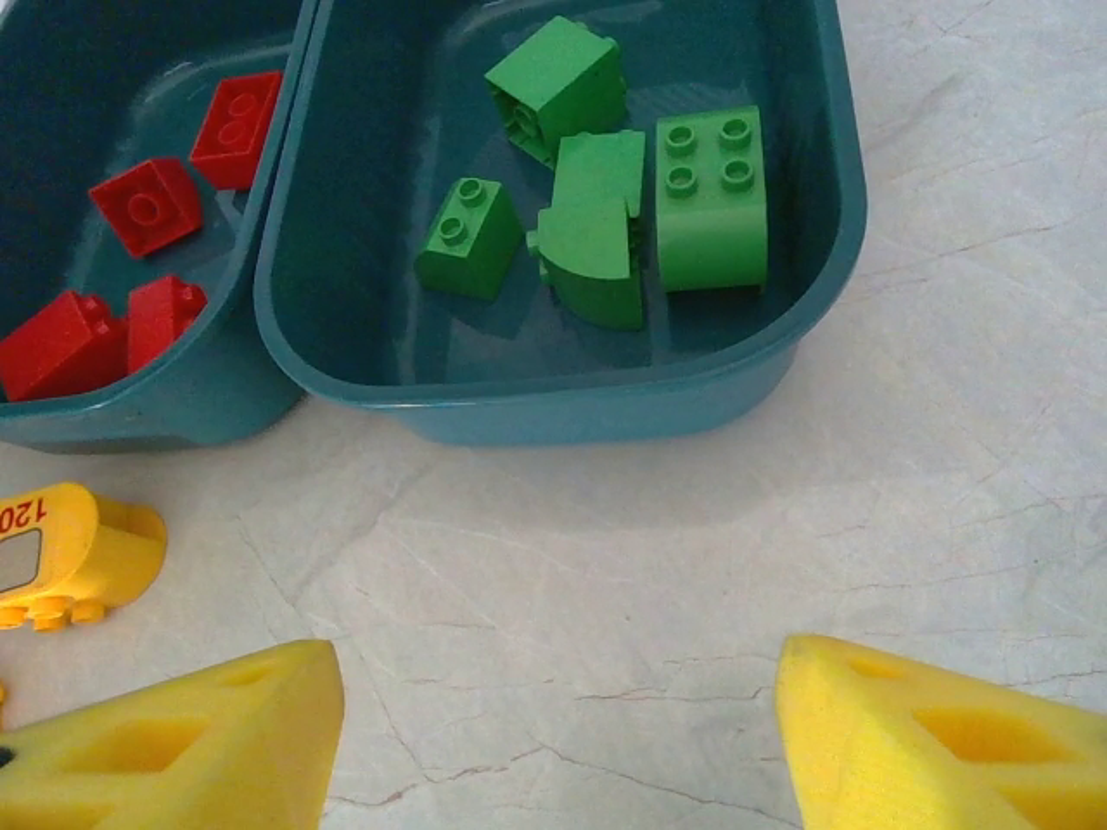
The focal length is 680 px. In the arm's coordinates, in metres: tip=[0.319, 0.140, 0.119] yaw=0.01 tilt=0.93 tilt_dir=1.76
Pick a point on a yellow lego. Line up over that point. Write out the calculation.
Yellow lego: pixel (82, 554)
Where the gripper would land: (646, 707)
Offset right in the image ~ -0.174 m
Offset up in the image ~ 0.047 m
Image right, in the arm's axes = (cos(yaw), sin(yaw)) = (cos(0.01), sin(0.01)) = (1.000, 0.010)
Image up, in the arm's axes = (-sin(yaw), cos(yaw)) = (-0.010, 1.000)
Move = offset right * image right + offset up * image up = -0.174 * (1.000, 0.010) + 0.047 * (-0.010, 1.000) = (-0.174, 0.045) m
Goal = tip + move = (0.319, 0.140) + (-0.174, 0.045) = (0.145, 0.185) m
Length of the move = sqrt((-0.174)**2 + 0.045**2) = 0.180 m
Lined up before moving (within 0.02 m)? 0.180 >= 0.02, so no
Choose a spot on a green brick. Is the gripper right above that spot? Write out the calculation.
Green brick: pixel (713, 220)
Where the gripper would land: (646, 707)
Offset right in the image ~ 0.033 m
Offset up in the image ~ 0.128 m
Image right, in the arm's axes = (cos(yaw), sin(yaw)) = (cos(0.01), sin(0.01)) = (1.000, 0.010)
Image up, in the arm's axes = (-sin(yaw), cos(yaw)) = (-0.010, 1.000)
Move = offset right * image right + offset up * image up = 0.033 * (1.000, 0.010) + 0.128 * (-0.010, 1.000) = (0.032, 0.128) m
Goal = tip + move = (0.319, 0.140) + (0.032, 0.128) = (0.351, 0.268) m
Length of the move = sqrt(0.032**2 + 0.128**2) = 0.132 m
Lined up (within 0.02 m)? 0.132 >= 0.02, so no
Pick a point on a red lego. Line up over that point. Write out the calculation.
Red lego: pixel (225, 156)
Where the gripper would land: (646, 707)
Offset right in the image ~ -0.157 m
Offset up in the image ~ 0.215 m
Image right, in the arm's axes = (cos(yaw), sin(yaw)) = (cos(0.01), sin(0.01)) = (1.000, 0.010)
Image up, in the arm's axes = (-sin(yaw), cos(yaw)) = (-0.010, 1.000)
Move = offset right * image right + offset up * image up = -0.157 * (1.000, 0.010) + 0.215 * (-0.010, 1.000) = (-0.159, 0.213) m
Goal = tip + move = (0.319, 0.140) + (-0.159, 0.213) = (0.160, 0.353) m
Length of the move = sqrt((-0.159)**2 + 0.213**2) = 0.266 m
Lined up before moving (within 0.02 m)? 0.266 >= 0.02, so no
